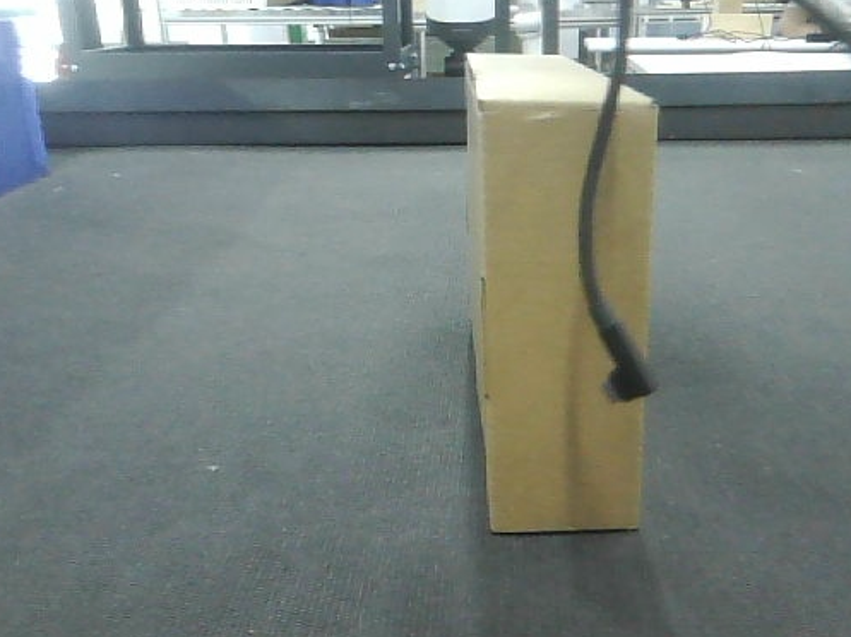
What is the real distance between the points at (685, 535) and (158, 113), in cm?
96.5
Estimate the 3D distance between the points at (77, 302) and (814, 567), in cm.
50.1
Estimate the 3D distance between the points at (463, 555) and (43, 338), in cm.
34.5
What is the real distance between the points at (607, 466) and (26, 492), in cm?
24.2
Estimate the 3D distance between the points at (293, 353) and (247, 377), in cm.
4.0
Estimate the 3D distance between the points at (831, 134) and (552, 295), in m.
0.901
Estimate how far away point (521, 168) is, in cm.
25.7
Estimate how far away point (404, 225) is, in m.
0.746
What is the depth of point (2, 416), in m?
0.417
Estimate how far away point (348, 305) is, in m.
0.565
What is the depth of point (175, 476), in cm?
36.3
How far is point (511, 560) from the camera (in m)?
0.300
